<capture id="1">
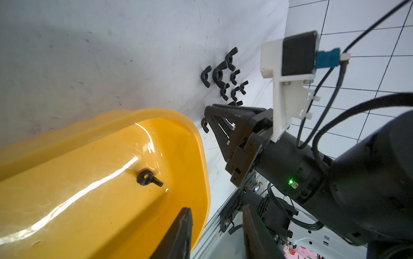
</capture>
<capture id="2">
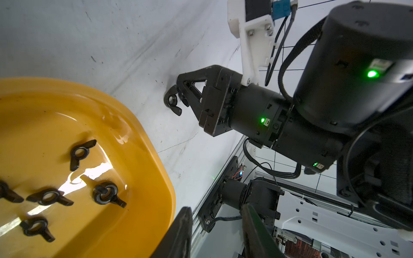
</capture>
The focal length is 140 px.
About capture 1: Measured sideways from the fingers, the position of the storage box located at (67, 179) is 4.3 inches left.
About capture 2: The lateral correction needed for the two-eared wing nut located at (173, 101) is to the left.
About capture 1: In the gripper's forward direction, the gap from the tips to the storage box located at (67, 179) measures 0.8 inches.
